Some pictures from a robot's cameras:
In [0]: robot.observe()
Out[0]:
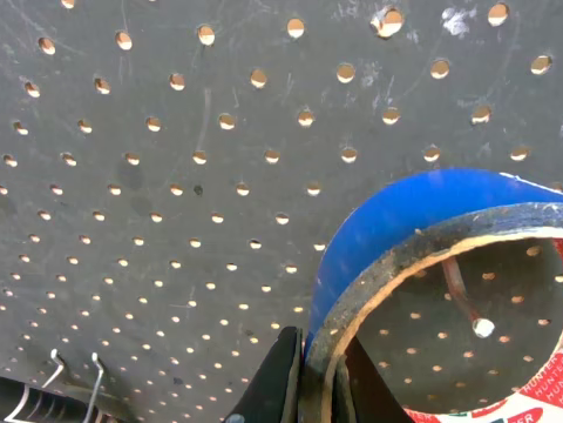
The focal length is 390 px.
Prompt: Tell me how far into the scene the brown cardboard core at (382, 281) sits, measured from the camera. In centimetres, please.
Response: Around 7 centimetres

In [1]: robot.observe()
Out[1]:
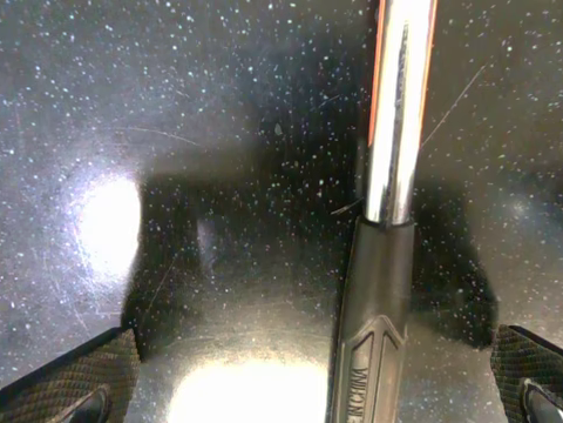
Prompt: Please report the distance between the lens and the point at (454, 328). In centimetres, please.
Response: Around 10 centimetres

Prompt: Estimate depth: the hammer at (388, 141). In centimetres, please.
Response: Around 8 centimetres

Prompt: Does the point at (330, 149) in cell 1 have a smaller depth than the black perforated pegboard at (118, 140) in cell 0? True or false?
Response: True

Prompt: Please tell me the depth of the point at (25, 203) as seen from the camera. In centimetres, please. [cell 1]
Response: Around 10 centimetres

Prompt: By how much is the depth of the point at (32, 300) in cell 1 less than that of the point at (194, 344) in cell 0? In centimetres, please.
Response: 10 centimetres

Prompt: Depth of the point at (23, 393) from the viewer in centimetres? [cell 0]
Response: Around 23 centimetres

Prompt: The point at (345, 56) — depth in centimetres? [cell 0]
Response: Around 11 centimetres

